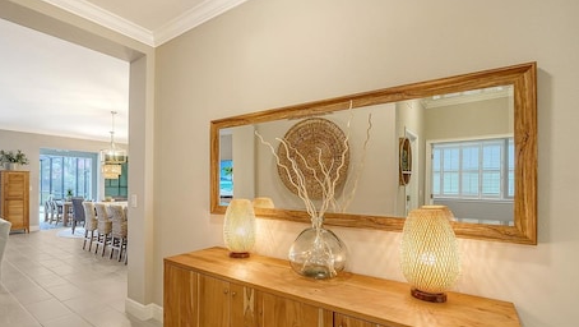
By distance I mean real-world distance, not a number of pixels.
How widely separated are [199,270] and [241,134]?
983 mm

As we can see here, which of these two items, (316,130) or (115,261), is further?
(115,261)

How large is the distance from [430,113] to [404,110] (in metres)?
0.12

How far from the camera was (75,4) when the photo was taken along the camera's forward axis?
2.23 metres

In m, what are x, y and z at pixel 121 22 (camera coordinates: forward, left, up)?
(2.52, 1.47, 1.21)

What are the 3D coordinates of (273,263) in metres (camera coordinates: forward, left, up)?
(1.77, 0.11, -0.63)

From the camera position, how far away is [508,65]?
1.32m

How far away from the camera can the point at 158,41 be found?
276cm

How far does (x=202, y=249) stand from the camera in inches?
86.0

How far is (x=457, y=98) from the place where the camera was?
1428 mm

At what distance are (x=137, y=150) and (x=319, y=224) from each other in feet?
6.86

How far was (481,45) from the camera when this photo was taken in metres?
1.39

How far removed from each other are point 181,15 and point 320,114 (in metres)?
1.61

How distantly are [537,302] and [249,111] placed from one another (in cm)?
180

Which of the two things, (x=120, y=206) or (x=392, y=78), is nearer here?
(x=392, y=78)

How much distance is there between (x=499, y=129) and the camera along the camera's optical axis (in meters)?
1.34

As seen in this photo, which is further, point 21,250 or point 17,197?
point 17,197

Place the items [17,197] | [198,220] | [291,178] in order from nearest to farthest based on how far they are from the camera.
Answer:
[291,178], [198,220], [17,197]

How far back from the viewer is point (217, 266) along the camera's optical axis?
1.67 m

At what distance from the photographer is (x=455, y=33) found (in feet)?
4.74

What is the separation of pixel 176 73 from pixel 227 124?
86 cm

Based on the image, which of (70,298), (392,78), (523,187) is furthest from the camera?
(70,298)

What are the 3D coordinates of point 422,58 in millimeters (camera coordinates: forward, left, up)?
(1509, -624, 494)
